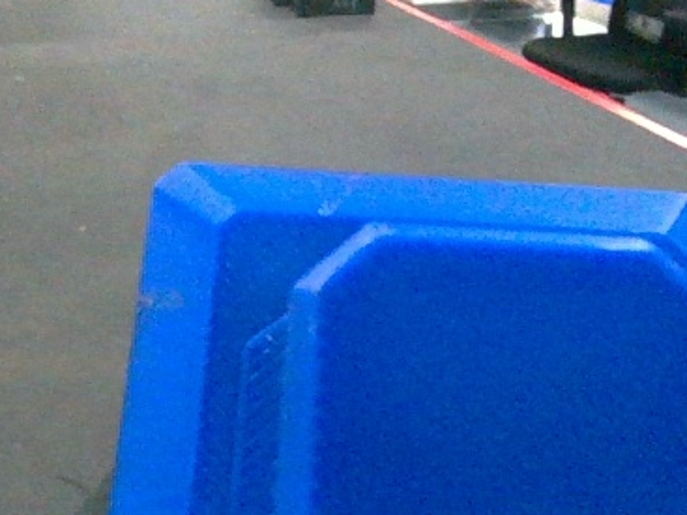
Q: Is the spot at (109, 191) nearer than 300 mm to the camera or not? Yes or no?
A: No.
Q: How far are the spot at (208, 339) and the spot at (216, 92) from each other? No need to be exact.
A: 873 mm.
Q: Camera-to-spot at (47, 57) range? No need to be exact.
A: 984 mm.
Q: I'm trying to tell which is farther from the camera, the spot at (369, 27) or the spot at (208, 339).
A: The spot at (369, 27).
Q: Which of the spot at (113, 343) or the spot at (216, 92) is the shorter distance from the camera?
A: The spot at (113, 343).
